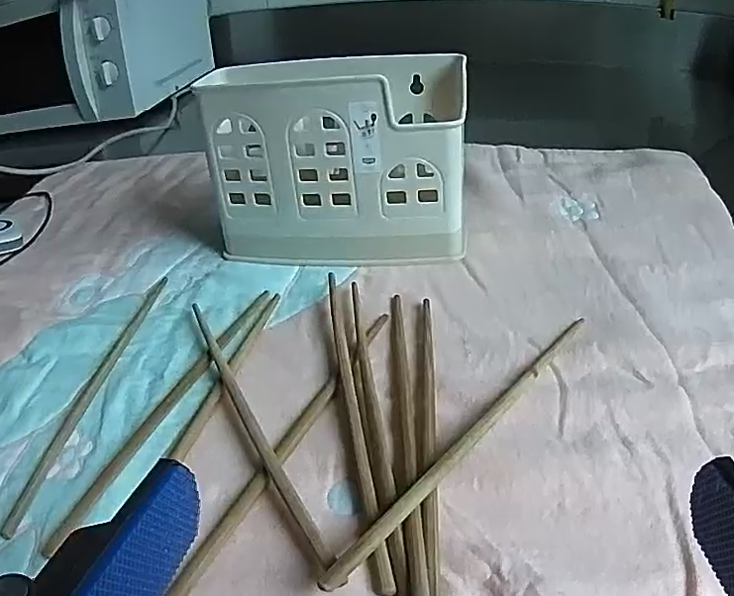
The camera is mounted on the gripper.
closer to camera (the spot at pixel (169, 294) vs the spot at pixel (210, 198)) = The spot at pixel (169, 294)
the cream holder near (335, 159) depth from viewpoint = 42 cm
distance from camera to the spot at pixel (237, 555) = 26 cm
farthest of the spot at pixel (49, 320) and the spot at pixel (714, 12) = The spot at pixel (714, 12)
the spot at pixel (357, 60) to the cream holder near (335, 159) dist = 8 cm
